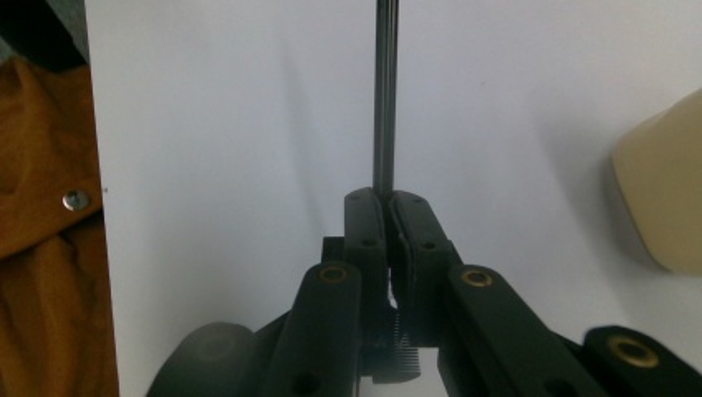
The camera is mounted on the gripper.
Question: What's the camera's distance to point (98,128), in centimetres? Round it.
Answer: Close to 21 centimetres.

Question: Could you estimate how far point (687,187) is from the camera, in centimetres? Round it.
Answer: Looks like 16 centimetres.

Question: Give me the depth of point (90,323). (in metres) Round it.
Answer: Estimated at 0.22 metres.

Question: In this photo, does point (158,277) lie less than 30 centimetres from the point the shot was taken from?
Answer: Yes.

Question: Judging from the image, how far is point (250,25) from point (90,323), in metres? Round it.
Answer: The distance is about 0.22 metres.

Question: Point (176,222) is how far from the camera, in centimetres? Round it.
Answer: Point (176,222) sits about 20 centimetres away.

